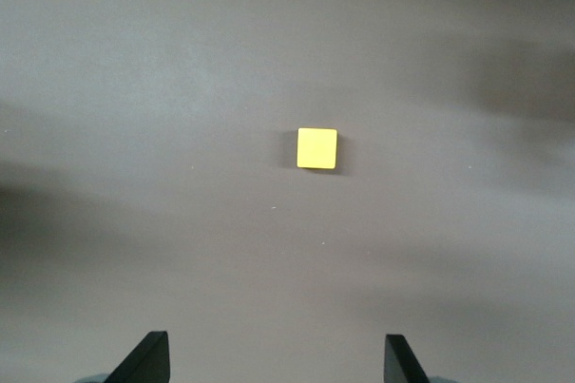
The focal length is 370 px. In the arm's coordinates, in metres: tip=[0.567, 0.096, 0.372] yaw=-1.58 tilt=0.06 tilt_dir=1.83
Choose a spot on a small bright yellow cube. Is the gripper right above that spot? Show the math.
Small bright yellow cube: pixel (316, 142)
Going straight down, the gripper lands at: (308, 217)
Error right in the picture ≈ 0.013 m
Error up in the picture ≈ 0.104 m
Picture right, in the arm's axes = (cos(yaw), sin(yaw)) = (cos(-1.58), sin(-1.58)) = (-0.009, -1.000)
Picture up, in the arm's axes = (-sin(yaw), cos(yaw)) = (1.000, -0.009)
Move = error right × picture right + error up × picture up = 0.013 × (-0.009, -1.000) + 0.104 × (1.000, -0.009) = (0.104, -0.014) m
Target = tip + move = (0.567, 0.096) + (0.104, -0.014) = (0.671, 0.082) m
Length of the move = √(0.104² + (-0.014)²) = 0.105 m
Lined up (within 0.02 m)? 0.105 ≥ 0.02, so no
